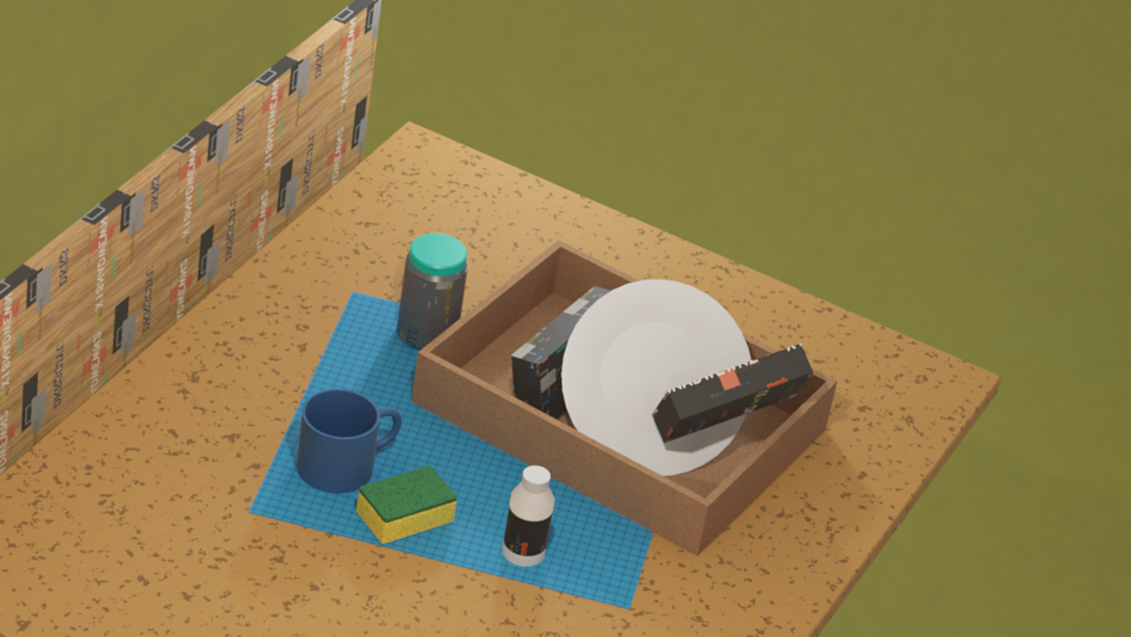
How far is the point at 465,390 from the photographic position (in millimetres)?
3653

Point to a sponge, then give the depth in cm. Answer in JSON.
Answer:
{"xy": [406, 504], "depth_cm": 351.2}

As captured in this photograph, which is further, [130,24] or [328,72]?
[130,24]

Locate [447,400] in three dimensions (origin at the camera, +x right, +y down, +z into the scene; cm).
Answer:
(-13.8, 9.6, 367.8)

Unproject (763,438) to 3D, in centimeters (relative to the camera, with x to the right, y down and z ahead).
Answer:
(23.5, 14.3, 374.4)

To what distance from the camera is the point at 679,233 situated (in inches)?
220.21

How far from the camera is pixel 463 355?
3.76 meters

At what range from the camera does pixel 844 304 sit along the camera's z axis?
18.023 feet

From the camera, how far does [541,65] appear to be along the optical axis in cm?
595.8

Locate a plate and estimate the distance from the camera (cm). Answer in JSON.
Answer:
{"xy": [646, 363], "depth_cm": 368.2}

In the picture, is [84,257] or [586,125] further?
[586,125]

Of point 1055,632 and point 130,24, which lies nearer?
point 1055,632

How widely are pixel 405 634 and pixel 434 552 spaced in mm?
138

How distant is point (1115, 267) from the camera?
18.681 feet

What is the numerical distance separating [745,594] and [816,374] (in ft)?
1.09

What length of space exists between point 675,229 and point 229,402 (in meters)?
2.04

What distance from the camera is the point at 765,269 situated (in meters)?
5.54

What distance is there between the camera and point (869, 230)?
223.58 inches

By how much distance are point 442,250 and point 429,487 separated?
338mm
